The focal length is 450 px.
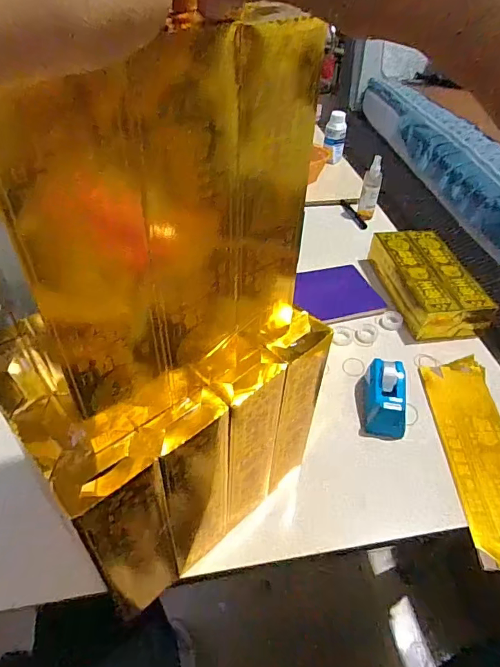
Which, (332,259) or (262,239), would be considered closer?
(262,239)

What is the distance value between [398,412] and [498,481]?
160 millimetres

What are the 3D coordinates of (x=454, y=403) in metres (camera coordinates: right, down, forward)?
(0.317, 0.107, 0.693)

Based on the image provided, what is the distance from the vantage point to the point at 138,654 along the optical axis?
0.556 meters

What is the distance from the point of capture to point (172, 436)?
0.344 m

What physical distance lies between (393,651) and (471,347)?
635 mm

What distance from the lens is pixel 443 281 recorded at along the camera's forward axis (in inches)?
31.64

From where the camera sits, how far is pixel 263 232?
340 mm

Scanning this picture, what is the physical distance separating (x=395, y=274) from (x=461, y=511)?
17.50 inches

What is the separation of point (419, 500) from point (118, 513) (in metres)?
0.426

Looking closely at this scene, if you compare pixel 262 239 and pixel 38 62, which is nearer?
pixel 38 62

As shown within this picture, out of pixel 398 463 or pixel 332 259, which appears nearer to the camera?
pixel 398 463

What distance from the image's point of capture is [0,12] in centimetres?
10.6

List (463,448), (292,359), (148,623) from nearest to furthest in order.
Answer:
(292,359)
(148,623)
(463,448)

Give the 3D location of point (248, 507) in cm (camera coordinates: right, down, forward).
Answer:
(-0.1, 20.6, 54.1)

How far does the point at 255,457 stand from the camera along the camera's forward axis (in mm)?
471

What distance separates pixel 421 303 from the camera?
77.1 cm

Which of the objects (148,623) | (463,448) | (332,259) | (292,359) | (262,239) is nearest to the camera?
(262,239)

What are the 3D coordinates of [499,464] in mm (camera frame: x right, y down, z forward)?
(351, 183, 631)

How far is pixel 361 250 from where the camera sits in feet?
3.143

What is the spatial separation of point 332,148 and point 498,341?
0.901 meters

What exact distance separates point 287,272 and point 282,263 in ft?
0.037

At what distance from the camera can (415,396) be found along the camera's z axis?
69.7 cm
